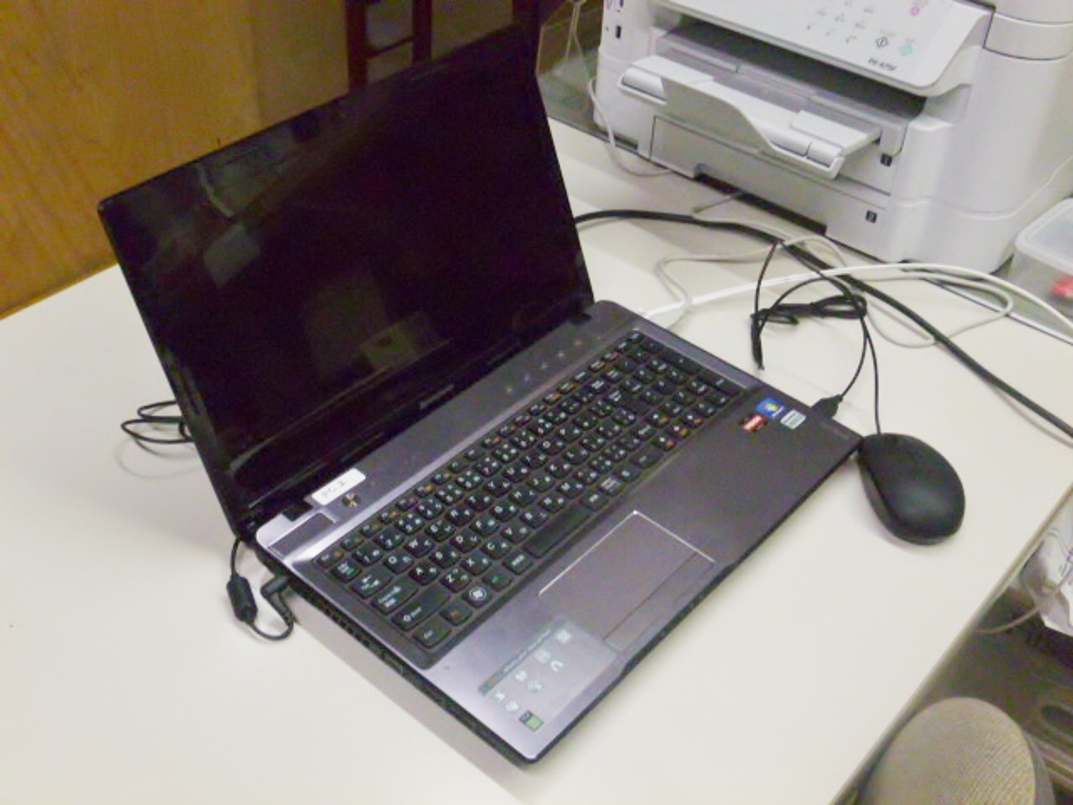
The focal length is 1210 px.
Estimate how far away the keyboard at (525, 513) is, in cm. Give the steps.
Endpoints: (370, 608), (698, 364)
Actual span ≈ 29.2 cm
Span in pixels = √((698 - 370)² + (608 - 364)²) = 409 px
Distance = focal length · actual span / span in pixels = 1210 · 29.2 / 409 = 86.4 cm
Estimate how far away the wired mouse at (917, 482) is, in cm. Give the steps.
Endpoints: (912, 436), (912, 543)
Actual span ≈ 7.8 cm
Span in pixels = 543 - 436 = 107 px
Distance = focal length · actual span / span in pixels = 1210 · 7.8 / 107 = 88.2 cm
